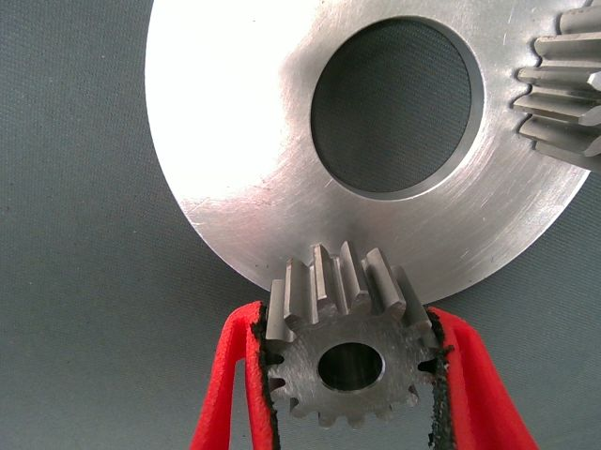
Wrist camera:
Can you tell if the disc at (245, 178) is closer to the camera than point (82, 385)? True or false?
True.
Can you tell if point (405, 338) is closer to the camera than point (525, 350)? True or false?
True.
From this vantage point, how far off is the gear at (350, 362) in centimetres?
About 8.9cm.
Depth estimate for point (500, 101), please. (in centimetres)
About 10.1cm.
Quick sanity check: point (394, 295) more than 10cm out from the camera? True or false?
False.
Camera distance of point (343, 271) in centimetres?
About 8.8cm.
